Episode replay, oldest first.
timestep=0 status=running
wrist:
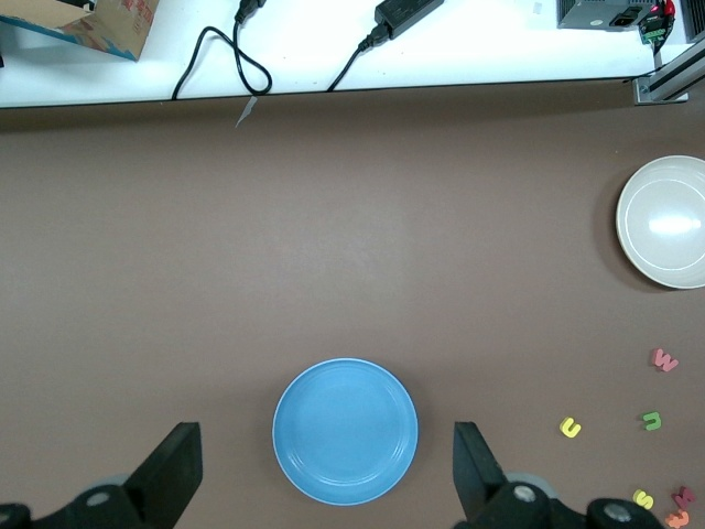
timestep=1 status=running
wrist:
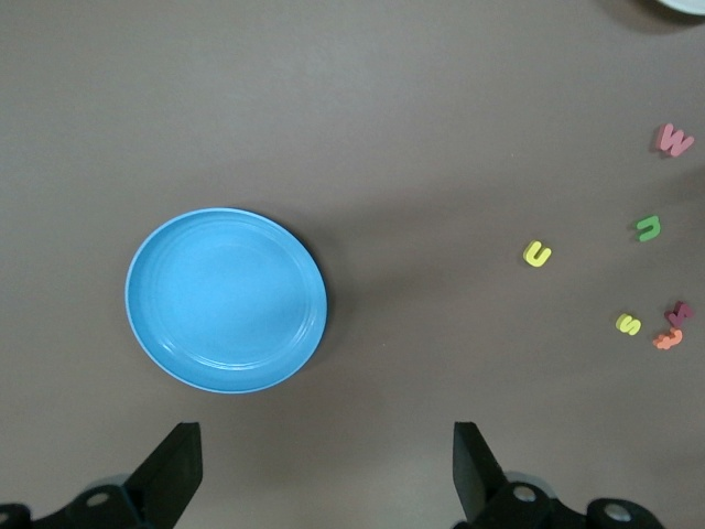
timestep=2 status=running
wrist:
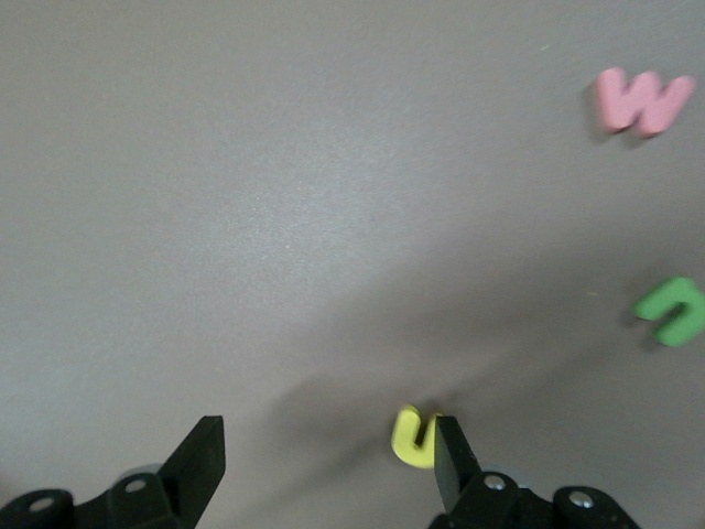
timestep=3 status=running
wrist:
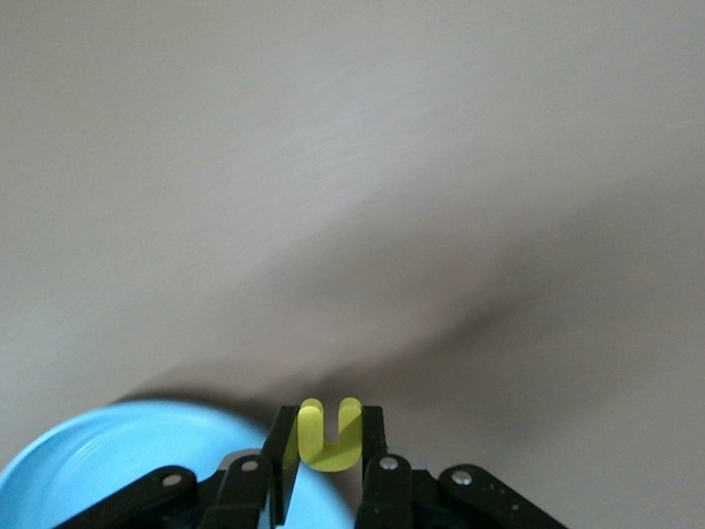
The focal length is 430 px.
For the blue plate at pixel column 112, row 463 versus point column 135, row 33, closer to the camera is point column 135, row 33.
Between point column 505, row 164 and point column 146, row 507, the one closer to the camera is point column 146, row 507.
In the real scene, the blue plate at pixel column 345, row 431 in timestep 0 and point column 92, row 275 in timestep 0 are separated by 421 mm, point to point.
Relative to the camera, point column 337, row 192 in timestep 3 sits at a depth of 196 mm.
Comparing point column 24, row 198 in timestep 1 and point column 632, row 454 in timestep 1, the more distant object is point column 632, row 454 in timestep 1.
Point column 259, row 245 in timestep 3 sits 202 mm from the camera.
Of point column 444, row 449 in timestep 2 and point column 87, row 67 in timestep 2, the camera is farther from point column 87, row 67 in timestep 2.
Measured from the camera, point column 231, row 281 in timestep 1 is 440 mm away.
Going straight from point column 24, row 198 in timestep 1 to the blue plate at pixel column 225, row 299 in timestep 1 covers 212 mm.
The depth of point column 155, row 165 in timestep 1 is 406 mm.
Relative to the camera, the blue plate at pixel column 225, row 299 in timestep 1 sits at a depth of 445 mm.
